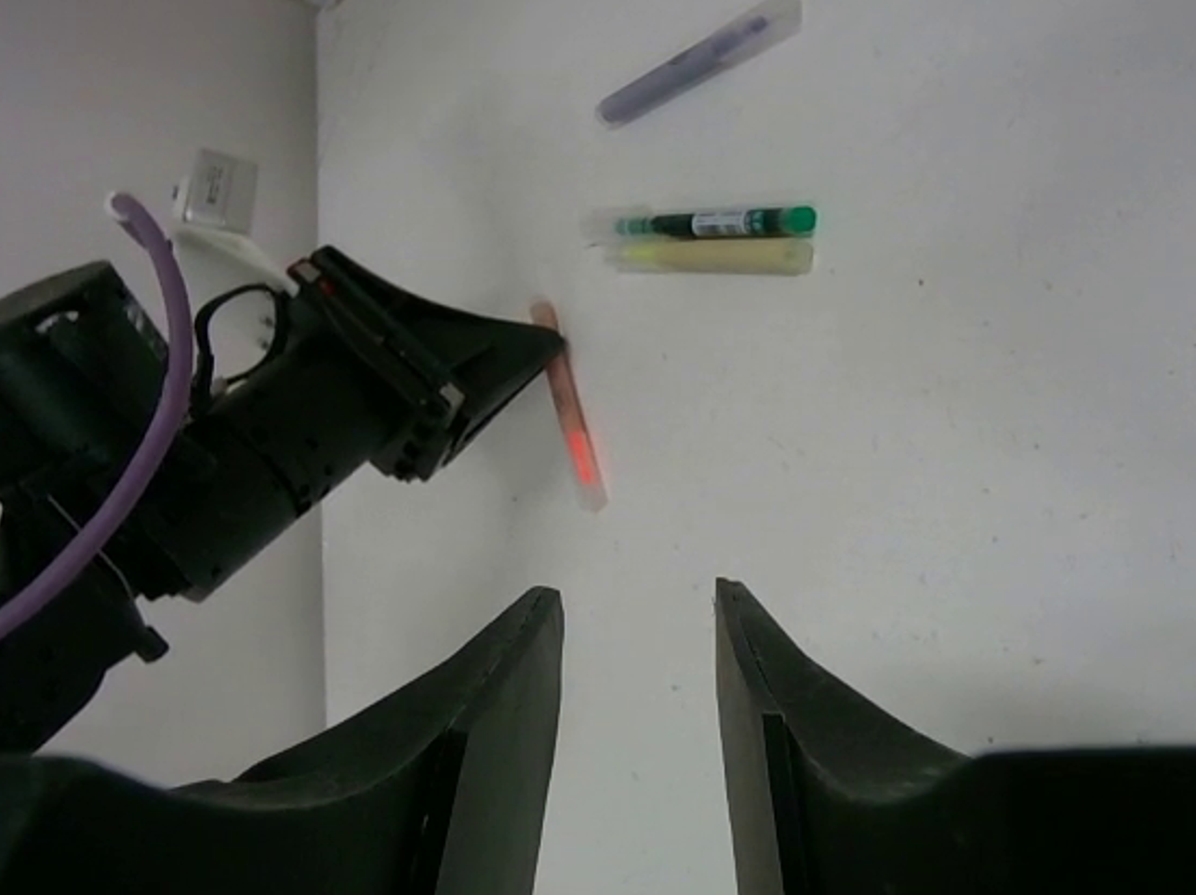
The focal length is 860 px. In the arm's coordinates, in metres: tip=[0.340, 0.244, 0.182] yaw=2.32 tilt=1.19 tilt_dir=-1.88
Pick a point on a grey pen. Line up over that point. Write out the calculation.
Grey pen: at (706, 57)
Spot straight below the gripper: (1066, 574)
Offset right in the image ≈ -0.127 m
Offset up in the image ≈ 0.207 m
Image right, in the arm's axes = (cos(yaw), sin(yaw)) = (cos(2.32), sin(2.32)) = (-0.681, 0.732)
Image up, in the arm's axes = (-sin(yaw), cos(yaw)) = (-0.732, -0.681)
Move = offset right · image right + offset up · image up = -0.127 · (-0.681, 0.732) + 0.207 · (-0.732, -0.681) = (-0.065, -0.234) m
Target = tip + move = (0.340, 0.244) + (-0.065, -0.234) = (0.275, 0.010) m
Length of the move = √((-0.065)² + (-0.234)²) = 0.243 m
Already lined up (within 0.02 m)? 0.243 ≥ 0.02, so no
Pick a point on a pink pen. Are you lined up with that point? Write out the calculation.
Pink pen: at (572, 418)
Spot straight below the gripper: (1066, 574)
Offset right in the image ≈ -0.245 m
Offset up in the image ≈ 0.075 m
Image right, in the arm's axes = (cos(yaw), sin(yaw)) = (cos(2.32), sin(2.32)) = (-0.681, 0.732)
Image up, in the arm's axes = (-sin(yaw), cos(yaw)) = (-0.732, -0.681)
Move = offset right · image right + offset up · image up = -0.245 · (-0.681, 0.732) + 0.075 · (-0.732, -0.681) = (0.112, -0.230) m
Target = tip + move = (0.340, 0.244) + (0.112, -0.230) = (0.452, 0.014) m
Length of the move = √(0.112² + (-0.230)²) = 0.256 m
Lined up (within 0.02 m)? 0.256 ≥ 0.02, so no
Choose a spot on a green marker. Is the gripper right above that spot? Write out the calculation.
Green marker: at (719, 223)
Spot straight below the gripper: (1066, 574)
Offset right in the image ≈ -0.123 m
Offset up in the image ≈ 0.136 m
Image right, in the arm's axes = (cos(yaw), sin(yaw)) = (cos(2.32), sin(2.32)) = (-0.681, 0.732)
Image up, in the arm's axes = (-sin(yaw), cos(yaw)) = (-0.732, -0.681)
Move = offset right · image right + offset up · image up = -0.123 · (-0.681, 0.732) + 0.136 · (-0.732, -0.681) = (-0.016, -0.183) m
Target = tip + move = (0.340, 0.244) + (-0.016, -0.183) = (0.324, 0.061) m
Length of the move = √((-0.016)² + (-0.183)²) = 0.184 m
Lined up (within 0.02 m)? 0.184 ≥ 0.02, so no
